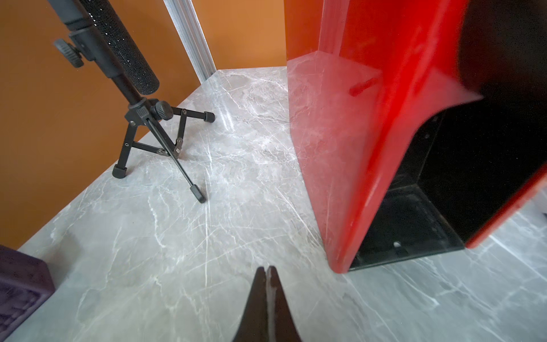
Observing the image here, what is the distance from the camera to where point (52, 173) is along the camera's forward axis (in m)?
0.281

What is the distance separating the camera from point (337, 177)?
10.0cm

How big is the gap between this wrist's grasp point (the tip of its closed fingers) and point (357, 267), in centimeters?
8.8

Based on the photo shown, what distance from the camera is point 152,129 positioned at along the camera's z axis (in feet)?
0.737

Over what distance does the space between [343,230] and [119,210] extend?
272 millimetres

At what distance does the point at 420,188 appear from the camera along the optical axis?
0.174 metres

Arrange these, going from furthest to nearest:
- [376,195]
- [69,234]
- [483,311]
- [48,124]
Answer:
[48,124] → [69,234] → [483,311] → [376,195]

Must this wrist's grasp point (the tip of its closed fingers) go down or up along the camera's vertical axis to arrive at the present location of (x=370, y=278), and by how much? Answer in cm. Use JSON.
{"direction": "down", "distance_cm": 2.6}

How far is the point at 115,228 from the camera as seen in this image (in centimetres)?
22.8

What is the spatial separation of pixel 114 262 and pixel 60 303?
0.051 m

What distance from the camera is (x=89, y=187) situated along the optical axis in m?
0.296

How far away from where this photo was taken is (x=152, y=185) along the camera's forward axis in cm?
26.3

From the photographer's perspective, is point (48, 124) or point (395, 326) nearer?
point (395, 326)

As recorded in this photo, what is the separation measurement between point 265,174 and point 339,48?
0.168m

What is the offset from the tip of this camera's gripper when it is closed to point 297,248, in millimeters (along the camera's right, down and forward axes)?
(26, 15, 72)

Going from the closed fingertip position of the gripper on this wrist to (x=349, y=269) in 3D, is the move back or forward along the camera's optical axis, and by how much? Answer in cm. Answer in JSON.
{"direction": "forward", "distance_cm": 5.2}

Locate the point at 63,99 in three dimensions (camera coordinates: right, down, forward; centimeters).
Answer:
(-30.5, -9.7, 28.6)

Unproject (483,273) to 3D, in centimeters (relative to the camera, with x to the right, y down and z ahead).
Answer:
(14.7, 6.7, 13.0)

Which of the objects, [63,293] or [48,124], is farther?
[48,124]

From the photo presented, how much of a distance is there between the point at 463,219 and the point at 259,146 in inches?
8.31

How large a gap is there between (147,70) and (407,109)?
0.366 metres

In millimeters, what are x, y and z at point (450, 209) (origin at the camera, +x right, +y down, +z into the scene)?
(140, 30, 146)

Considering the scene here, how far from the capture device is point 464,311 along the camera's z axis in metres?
0.120

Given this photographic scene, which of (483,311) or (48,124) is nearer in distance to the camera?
(483,311)

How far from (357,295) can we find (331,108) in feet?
0.413

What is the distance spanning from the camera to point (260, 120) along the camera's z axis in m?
0.311

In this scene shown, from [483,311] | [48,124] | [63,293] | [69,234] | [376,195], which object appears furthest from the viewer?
[48,124]
